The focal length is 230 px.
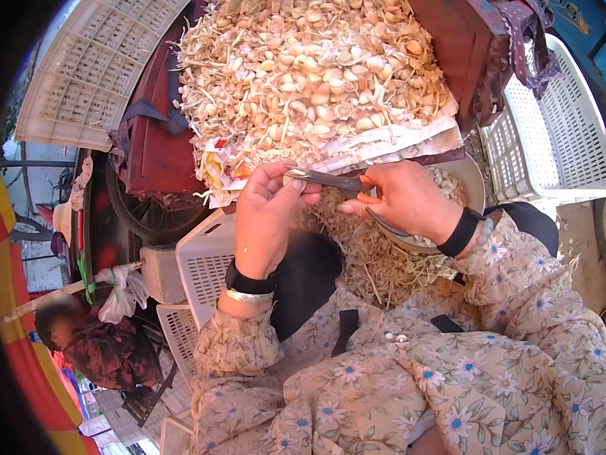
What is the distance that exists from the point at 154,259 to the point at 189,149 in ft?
1.494

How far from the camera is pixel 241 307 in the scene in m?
0.245

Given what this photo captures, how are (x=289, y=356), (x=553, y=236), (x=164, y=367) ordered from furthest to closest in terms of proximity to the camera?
(x=164, y=367)
(x=289, y=356)
(x=553, y=236)

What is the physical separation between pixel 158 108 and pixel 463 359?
2.091ft

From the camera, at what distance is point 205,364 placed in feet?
0.785

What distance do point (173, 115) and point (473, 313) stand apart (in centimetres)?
65.6

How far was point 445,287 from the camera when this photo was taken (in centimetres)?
31.5

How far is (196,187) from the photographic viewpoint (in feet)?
1.508

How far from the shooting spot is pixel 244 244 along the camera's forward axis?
9.45 inches

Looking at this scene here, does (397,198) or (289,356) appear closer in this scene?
(397,198)

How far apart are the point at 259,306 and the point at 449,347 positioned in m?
0.214

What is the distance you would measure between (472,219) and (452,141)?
0.426 ft

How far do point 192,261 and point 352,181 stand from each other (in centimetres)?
71.9

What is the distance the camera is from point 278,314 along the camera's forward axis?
1.113ft

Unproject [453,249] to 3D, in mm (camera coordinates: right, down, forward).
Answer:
(164, 24, 216)

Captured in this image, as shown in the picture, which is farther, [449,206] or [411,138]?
[411,138]

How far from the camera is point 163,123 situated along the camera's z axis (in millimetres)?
384

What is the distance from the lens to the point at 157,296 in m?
0.695

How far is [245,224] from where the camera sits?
0.239m

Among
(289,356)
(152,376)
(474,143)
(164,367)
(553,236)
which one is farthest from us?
(164,367)

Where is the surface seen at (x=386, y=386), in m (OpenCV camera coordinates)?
(0.065, 0.136, 0.155)

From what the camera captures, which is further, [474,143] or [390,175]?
[474,143]

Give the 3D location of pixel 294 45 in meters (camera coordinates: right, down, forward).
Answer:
(-0.030, -0.322, 0.321)
